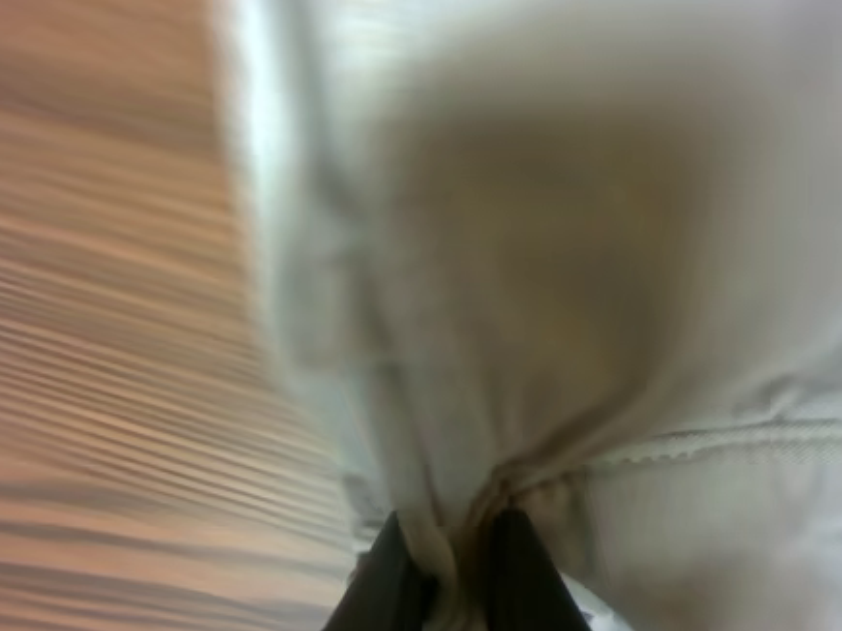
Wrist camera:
What is the depth gap between the gripper fingertips and the cloth at pixel (x=664, y=204), along the approach direction only?
44 mm.
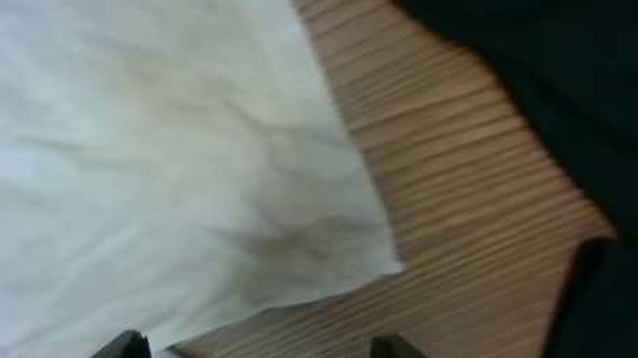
What is the depth gap between the gripper fingertips and the cloth at pixel (x=93, y=179), along the approach direction only?
156 mm.
